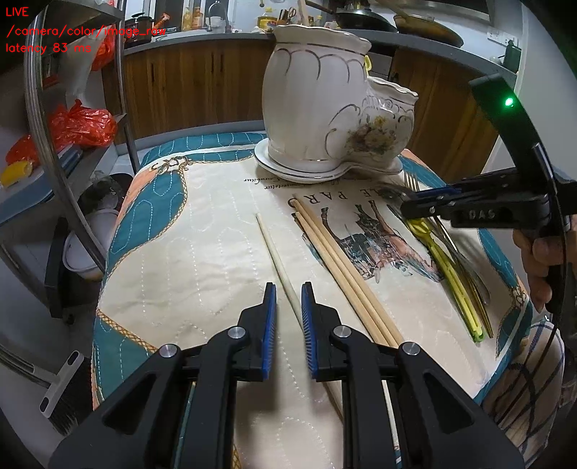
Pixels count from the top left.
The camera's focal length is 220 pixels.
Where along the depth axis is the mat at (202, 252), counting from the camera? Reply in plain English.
The depth at the mat at (202, 252) is 0.147 m.
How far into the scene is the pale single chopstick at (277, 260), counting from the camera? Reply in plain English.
The depth at the pale single chopstick at (277, 260) is 0.151 m.
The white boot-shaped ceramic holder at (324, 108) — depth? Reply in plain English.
The depth at the white boot-shaped ceramic holder at (324, 108) is 0.147 m.
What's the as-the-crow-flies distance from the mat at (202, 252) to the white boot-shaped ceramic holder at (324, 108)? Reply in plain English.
The 3D distance between the mat at (202, 252) and the white boot-shaped ceramic holder at (324, 108) comes to 0.140 m.
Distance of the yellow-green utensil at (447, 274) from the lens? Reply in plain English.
The estimated depth of the yellow-green utensil at (447, 274) from the camera is 0.151 m.
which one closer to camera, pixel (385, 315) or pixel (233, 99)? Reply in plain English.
Comparing pixel (385, 315) with pixel (233, 99), the nearer to the camera is pixel (385, 315).
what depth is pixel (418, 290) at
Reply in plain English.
The distance from the camera to pixel (418, 290) comes out to 0.144 m.
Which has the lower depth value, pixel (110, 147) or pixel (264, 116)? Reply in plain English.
Out of pixel (110, 147) and pixel (264, 116), closest to the camera is pixel (264, 116).
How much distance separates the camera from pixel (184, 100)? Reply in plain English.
The distance between the lens and pixel (184, 100) is 1.182 m.
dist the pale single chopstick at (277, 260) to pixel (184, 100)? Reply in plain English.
The distance from the pale single chopstick at (277, 260) to pixel (184, 100) is 1.549 m.
